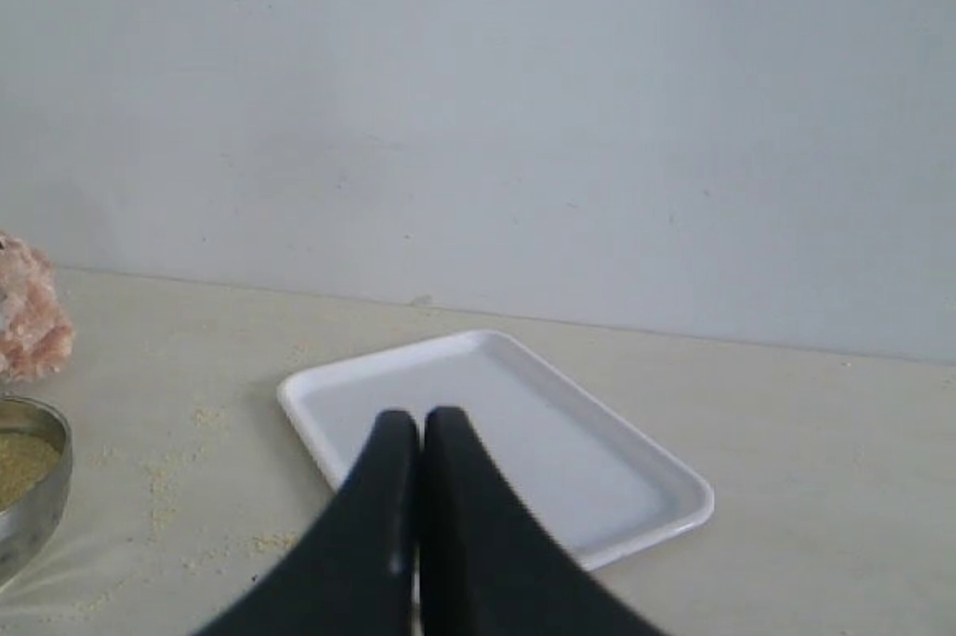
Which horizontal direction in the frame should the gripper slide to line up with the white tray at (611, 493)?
Right.
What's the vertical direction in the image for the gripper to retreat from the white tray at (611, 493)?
Up.
